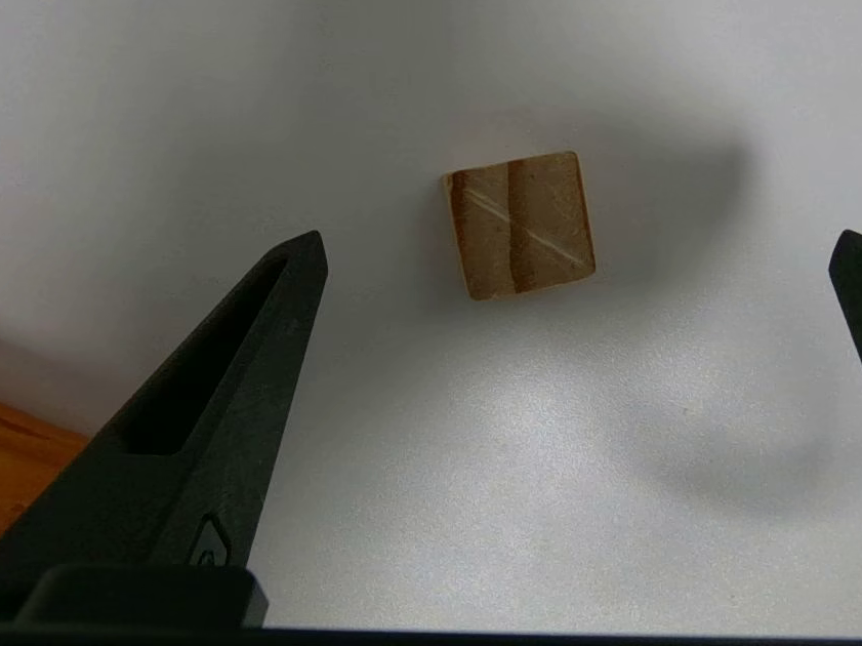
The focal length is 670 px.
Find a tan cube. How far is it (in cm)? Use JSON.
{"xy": [516, 198], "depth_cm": 13.7}
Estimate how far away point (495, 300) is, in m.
0.159
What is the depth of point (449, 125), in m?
0.152
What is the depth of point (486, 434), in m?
0.165
